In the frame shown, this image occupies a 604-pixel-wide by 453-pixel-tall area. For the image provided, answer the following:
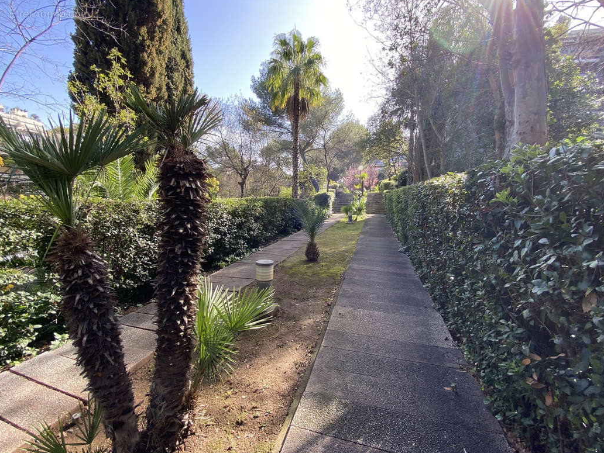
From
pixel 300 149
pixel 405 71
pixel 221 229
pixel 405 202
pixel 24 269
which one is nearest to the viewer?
pixel 24 269

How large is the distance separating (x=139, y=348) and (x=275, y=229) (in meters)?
6.80

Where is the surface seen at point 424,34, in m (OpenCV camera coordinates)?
(3.70, -5.82, 7.63)

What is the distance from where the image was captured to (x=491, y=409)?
199 centimetres

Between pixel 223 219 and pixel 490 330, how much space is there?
538 centimetres

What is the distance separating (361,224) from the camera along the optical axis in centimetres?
1378

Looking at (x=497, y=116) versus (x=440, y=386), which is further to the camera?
(x=497, y=116)

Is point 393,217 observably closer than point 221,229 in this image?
No

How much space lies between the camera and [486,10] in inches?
201

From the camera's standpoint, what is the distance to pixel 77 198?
1478 mm

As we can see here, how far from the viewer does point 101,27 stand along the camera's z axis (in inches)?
304

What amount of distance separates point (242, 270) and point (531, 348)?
5.00 meters

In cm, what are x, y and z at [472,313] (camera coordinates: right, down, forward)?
(175, 90, 259)

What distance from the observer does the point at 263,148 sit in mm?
18917

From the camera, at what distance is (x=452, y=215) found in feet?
10.4

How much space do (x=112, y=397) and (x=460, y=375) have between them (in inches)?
112

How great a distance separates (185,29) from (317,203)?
11260mm

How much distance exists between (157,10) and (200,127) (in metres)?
9.86

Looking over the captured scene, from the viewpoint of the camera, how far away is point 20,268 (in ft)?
9.20

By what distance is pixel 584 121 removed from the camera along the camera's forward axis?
8083 millimetres

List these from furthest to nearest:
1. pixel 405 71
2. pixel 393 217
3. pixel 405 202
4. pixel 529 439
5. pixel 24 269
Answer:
pixel 393 217
pixel 405 71
pixel 405 202
pixel 24 269
pixel 529 439

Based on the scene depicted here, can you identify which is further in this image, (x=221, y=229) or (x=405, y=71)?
(x=405, y=71)

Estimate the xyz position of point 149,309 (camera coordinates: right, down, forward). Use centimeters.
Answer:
(-231, 126, 376)
